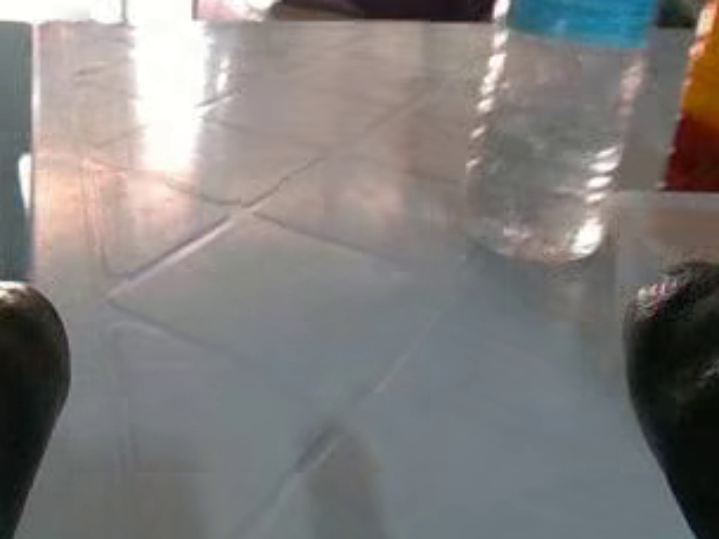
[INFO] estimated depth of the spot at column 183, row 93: 24.7 inches
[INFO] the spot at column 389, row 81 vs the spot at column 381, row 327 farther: the spot at column 389, row 81
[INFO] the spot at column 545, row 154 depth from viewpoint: 15.8 inches
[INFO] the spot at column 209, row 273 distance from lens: 15.1 inches
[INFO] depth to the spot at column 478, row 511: 10.5 inches
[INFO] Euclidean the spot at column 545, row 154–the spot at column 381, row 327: 4.1 inches
